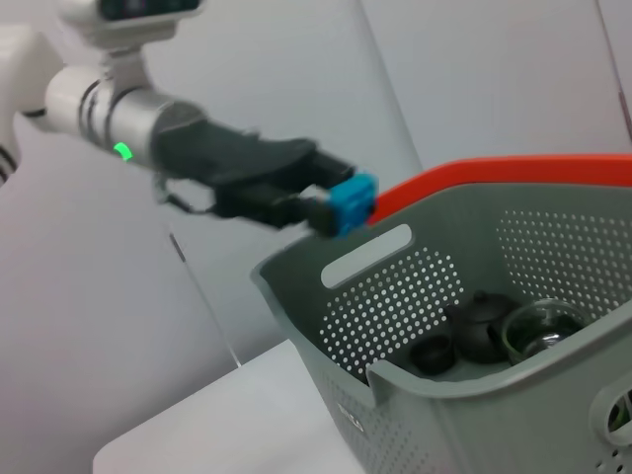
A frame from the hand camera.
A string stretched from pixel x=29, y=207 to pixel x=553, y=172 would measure 24.1 inches.
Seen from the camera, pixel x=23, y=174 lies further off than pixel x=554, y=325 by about 8.1 inches.
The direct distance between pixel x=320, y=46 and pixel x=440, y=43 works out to 7.4 inches.
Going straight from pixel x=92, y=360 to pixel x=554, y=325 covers 23.5 inches.
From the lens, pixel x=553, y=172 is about 19.7 inches away.
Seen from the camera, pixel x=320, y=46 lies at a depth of 31.6 inches.
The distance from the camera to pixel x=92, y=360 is 32.3 inches.
